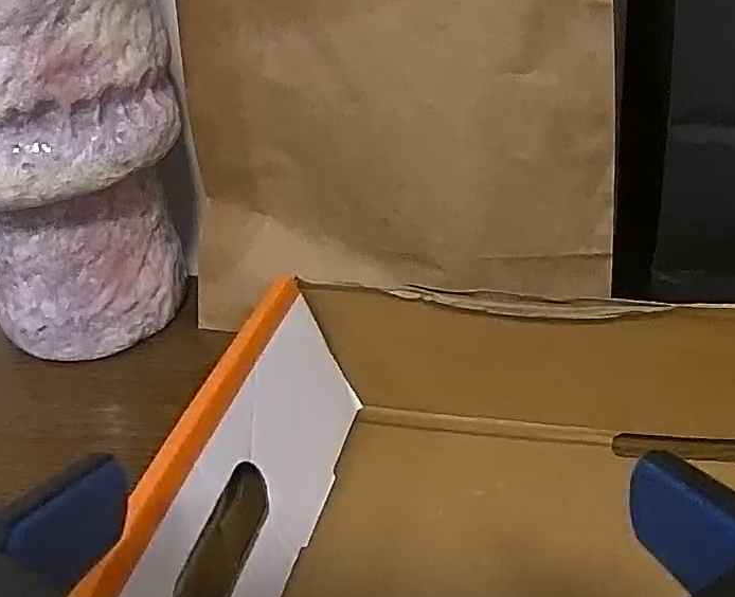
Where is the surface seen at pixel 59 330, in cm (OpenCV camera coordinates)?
(-15.5, 1.7, 37.9)

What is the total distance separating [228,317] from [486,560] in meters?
0.196

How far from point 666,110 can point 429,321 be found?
124mm

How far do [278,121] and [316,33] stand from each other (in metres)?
0.047

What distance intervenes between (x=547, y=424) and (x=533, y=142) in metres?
0.121

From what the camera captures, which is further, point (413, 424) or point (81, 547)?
point (413, 424)

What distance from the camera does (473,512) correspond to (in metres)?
0.291

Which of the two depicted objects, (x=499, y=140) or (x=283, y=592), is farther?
(x=499, y=140)

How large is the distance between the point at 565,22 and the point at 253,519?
0.765 ft

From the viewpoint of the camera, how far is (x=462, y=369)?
31.7 cm

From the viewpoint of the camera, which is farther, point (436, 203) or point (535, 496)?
point (436, 203)

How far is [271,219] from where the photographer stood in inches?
15.44

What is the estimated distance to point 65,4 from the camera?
29.9cm

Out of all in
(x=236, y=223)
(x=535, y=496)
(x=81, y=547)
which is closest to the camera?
(x=81, y=547)

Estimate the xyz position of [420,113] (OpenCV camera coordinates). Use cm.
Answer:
(2.3, -8.0, 33.8)

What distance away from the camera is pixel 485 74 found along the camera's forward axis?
32.5 centimetres

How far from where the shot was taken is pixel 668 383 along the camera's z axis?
0.976 feet

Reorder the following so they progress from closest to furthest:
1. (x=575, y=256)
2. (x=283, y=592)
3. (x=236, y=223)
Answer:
(x=283, y=592)
(x=575, y=256)
(x=236, y=223)

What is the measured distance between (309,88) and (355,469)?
169mm

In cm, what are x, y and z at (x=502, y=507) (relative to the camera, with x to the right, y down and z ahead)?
(5.1, 8.0, 29.3)

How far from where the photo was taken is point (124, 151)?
33.9 cm

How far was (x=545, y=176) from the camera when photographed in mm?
339

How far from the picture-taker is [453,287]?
14.38 inches
